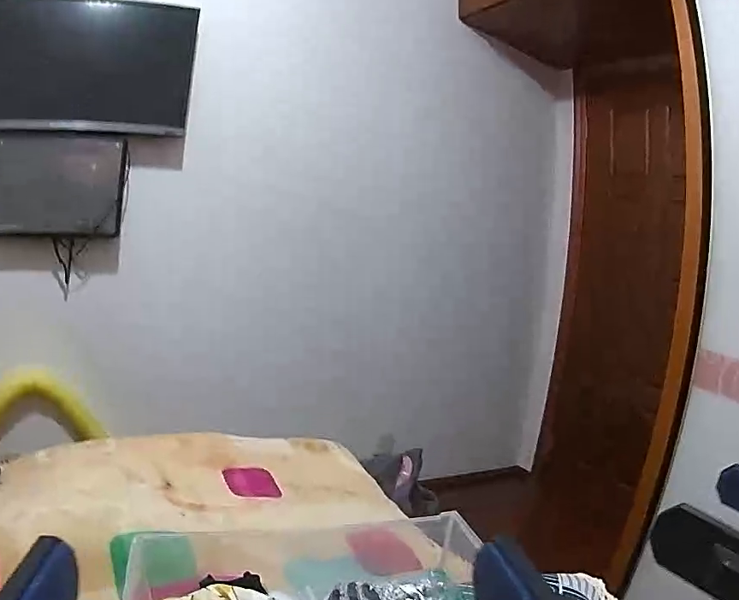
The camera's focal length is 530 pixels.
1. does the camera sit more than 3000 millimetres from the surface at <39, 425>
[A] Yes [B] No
[B] No
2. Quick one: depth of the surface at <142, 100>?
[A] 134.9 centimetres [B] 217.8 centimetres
[A] 134.9 centimetres
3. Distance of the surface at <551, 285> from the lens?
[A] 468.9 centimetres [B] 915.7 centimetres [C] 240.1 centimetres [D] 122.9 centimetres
[C] 240.1 centimetres
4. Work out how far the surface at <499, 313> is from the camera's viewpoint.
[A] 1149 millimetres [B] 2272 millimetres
[B] 2272 millimetres
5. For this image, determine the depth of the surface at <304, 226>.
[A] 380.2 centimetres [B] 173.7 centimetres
[B] 173.7 centimetres
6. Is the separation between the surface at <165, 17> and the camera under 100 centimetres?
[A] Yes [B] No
[B] No
